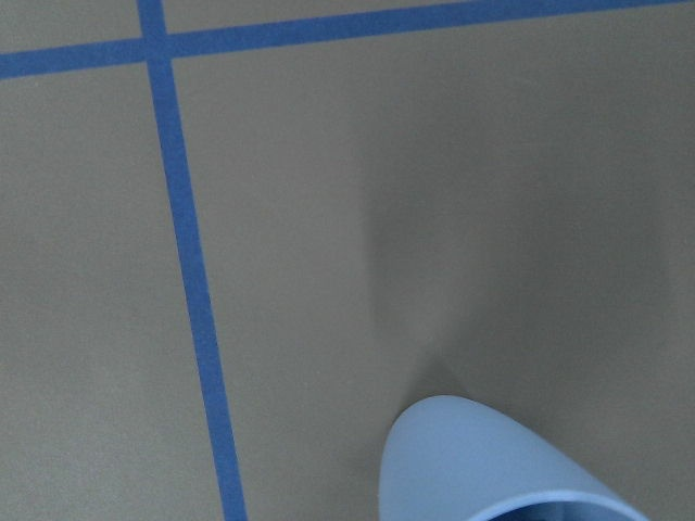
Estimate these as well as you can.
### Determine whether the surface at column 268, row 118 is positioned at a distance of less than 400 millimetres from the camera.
yes

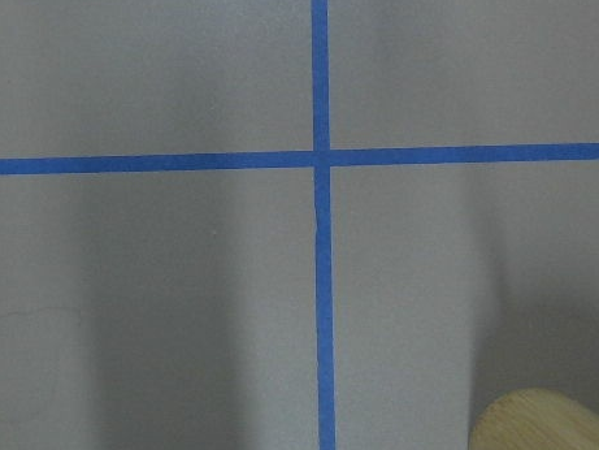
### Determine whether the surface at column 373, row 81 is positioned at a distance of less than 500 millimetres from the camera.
yes

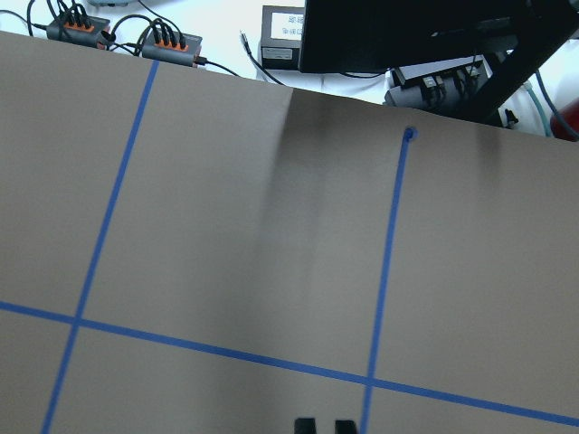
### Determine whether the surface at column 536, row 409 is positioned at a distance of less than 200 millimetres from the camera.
no

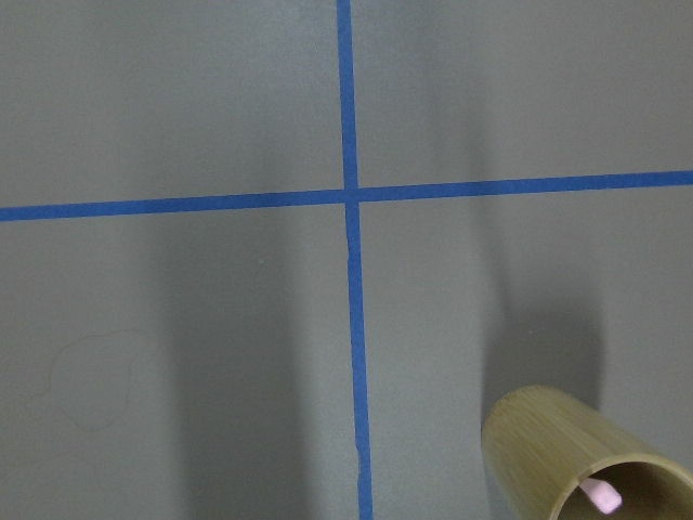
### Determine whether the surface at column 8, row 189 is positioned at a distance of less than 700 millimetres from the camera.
yes

